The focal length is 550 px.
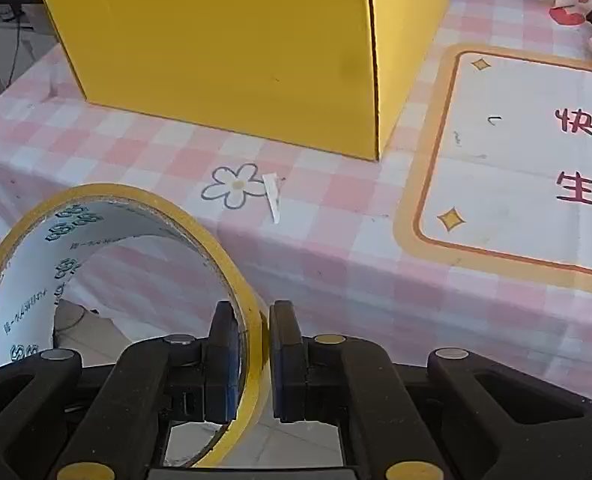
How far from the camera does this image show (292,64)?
297 millimetres

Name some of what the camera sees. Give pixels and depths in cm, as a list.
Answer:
- yellow tape roll (121, 283): 43.2 cm
- open yellow cardboard box (240, 43): 30.0 cm
- bench (121, 148): 36.7 cm

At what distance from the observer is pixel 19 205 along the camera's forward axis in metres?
0.417

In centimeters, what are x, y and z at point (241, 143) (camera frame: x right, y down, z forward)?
(-3.5, -6.2, 35.5)

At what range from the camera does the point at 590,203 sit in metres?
0.292

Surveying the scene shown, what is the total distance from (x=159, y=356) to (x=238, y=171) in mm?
257

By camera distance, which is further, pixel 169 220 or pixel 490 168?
pixel 490 168

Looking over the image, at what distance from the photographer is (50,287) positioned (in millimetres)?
151

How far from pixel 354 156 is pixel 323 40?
0.081m

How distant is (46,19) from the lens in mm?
1139

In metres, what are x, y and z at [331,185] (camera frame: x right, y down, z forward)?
(0.021, -0.032, 0.324)

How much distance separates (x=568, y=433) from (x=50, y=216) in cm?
12.4

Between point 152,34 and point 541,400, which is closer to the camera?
point 541,400

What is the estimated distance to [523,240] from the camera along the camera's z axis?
283mm

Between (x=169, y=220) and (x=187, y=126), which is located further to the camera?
(x=187, y=126)

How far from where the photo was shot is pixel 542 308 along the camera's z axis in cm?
25.7

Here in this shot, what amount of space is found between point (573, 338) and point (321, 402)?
214 mm

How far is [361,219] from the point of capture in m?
0.306
